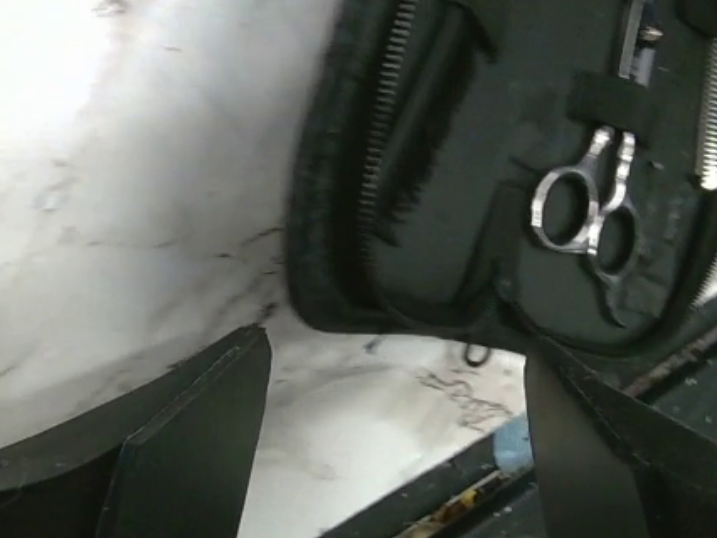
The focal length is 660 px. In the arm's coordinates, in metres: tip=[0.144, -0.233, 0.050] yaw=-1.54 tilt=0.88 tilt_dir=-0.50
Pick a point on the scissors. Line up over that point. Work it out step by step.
Scissors: pixel (640, 31)
Where the gripper would land: (361, 340)
Gap right in the picture ≈ 0.112 m
Gap up in the picture ≈ 0.088 m
Picture right, in the arm's axes = (cos(yaw), sin(yaw)) = (cos(-1.54), sin(-1.54)) = (0.031, -1.000)
Picture up, in the arm's axes = (-sin(yaw), cos(yaw)) = (1.000, 0.031)
Move = gap right × picture right + gap up × picture up = 0.112 × (0.031, -1.000) + 0.088 × (1.000, 0.031) = (0.091, -0.109) m
Goal = tip + move = (0.144, -0.233) + (0.091, -0.109) = (0.235, -0.342) m
Distance to move = √(0.091² + (-0.109)²) = 0.142 m
Lined up before moving (within 0.02 m)? 0.142 ≥ 0.02, so no
